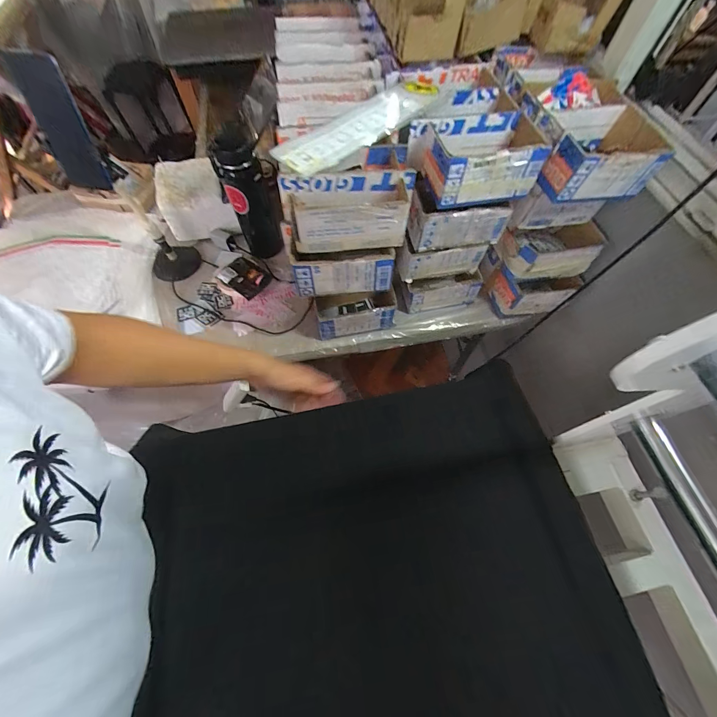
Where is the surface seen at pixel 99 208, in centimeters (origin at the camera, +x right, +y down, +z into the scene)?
(-68.1, -39.3, 85.2)

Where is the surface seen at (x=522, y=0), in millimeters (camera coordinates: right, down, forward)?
(263, -573, 520)

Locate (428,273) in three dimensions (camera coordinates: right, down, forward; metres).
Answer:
(0.137, -0.167, 0.637)

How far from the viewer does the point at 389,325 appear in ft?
2.251

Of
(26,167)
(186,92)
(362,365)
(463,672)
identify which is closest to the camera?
(463,672)

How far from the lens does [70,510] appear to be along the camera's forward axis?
22.2 centimetres

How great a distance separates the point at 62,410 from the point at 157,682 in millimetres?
317

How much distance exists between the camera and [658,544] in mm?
508

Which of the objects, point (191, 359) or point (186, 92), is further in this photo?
point (186, 92)

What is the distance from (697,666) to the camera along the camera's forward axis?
0.437 metres

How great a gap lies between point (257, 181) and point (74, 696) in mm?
703

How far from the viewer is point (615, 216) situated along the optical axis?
23.46 inches

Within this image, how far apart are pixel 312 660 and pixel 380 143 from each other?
2.187 ft

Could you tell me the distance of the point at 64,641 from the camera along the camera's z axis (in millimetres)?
211

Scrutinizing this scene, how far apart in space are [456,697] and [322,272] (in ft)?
1.778

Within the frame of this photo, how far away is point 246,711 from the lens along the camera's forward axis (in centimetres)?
34.0

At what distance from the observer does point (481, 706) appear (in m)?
0.355

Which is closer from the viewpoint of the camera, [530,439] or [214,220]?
[530,439]

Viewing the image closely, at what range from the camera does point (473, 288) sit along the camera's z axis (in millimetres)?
675

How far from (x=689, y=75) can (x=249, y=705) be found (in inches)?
42.42

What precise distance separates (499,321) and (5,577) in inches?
29.74

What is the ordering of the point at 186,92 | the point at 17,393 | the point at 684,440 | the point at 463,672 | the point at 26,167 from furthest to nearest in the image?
the point at 186,92, the point at 26,167, the point at 684,440, the point at 463,672, the point at 17,393
